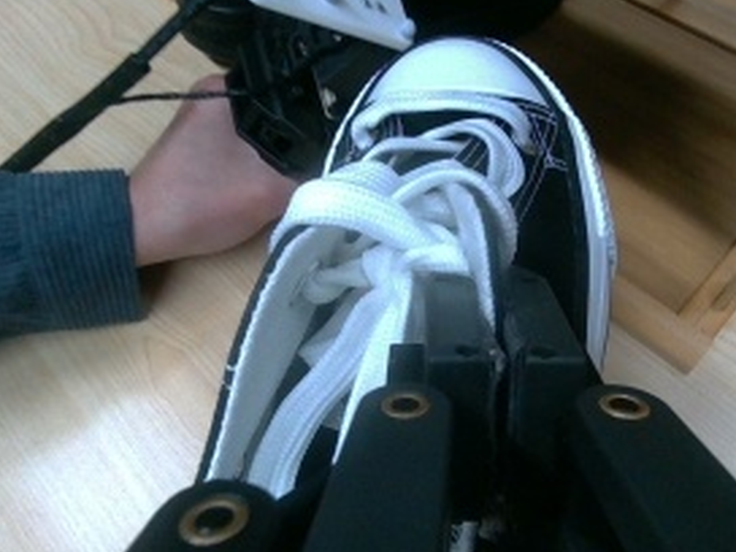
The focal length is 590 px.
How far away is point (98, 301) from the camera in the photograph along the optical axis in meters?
0.309

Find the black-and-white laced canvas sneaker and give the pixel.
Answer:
[458,166]

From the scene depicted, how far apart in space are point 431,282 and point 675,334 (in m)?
0.221

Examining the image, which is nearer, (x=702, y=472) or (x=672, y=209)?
(x=702, y=472)

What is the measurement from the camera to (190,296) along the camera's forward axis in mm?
342

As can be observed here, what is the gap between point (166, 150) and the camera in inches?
11.82

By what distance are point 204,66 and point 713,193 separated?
0.345m

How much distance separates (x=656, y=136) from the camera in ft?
1.120

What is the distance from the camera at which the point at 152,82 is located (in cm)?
43.0

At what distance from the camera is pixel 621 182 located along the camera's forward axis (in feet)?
1.084

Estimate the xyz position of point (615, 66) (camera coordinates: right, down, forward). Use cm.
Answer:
(16.2, -13.7, 37.2)

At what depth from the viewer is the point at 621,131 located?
348 mm

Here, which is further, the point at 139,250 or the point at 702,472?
the point at 139,250

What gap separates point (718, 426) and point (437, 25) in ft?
0.915

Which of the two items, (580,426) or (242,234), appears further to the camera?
(242,234)

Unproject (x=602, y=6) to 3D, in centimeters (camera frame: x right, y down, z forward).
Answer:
(16.3, -18.8, 39.8)

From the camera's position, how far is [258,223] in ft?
1.016

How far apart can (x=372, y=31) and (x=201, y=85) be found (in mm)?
116
